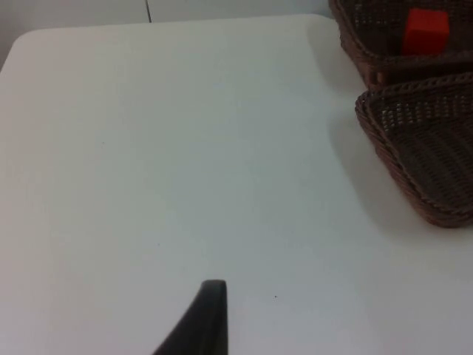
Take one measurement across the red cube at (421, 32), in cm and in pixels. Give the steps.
Physical size ~ 5.4 cm
Opposite edges: (404, 31), (447, 35)
Size in the image = sqrt((447 - 404)**2 + (35 - 31)**2) = 43 px
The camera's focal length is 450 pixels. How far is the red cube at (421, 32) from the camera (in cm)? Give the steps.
Distance from the camera = focal length * physical size / size in the image = 450 * 5.4 / 43 = 56.5 cm
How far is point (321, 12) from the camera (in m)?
0.751
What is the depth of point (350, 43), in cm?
57.7
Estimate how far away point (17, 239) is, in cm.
47.6
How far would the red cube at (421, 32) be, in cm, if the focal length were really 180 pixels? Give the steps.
Distance from the camera = focal length * physical size / size in the image = 180 * 5.4 / 43 = 22.6 cm
